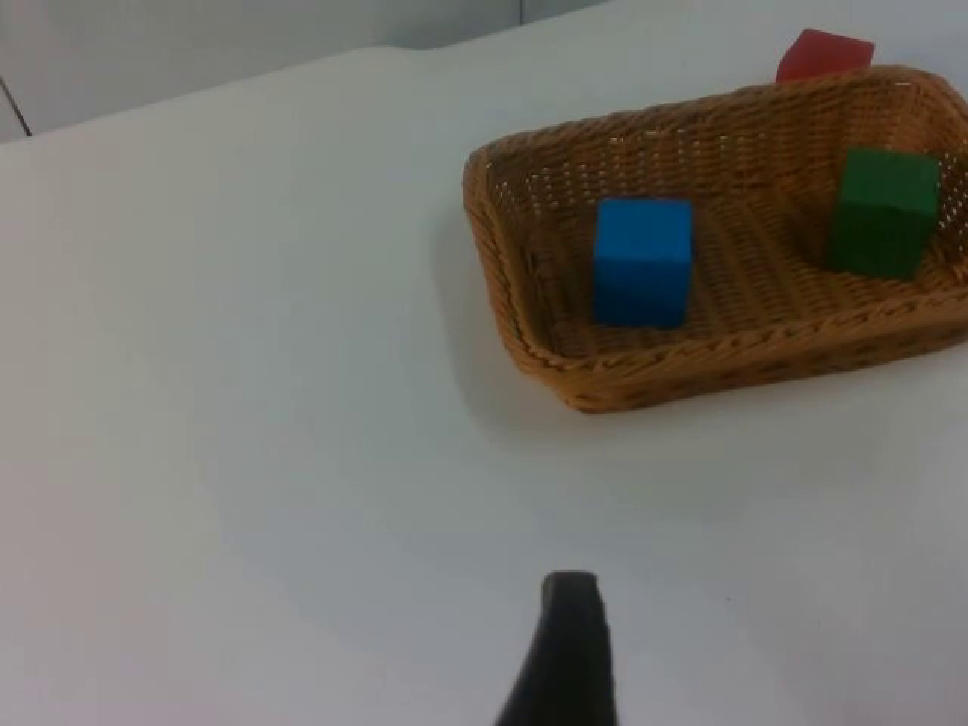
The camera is 39.3 centimeters above the tabletop.
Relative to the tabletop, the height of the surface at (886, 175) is 6.5 centimeters.
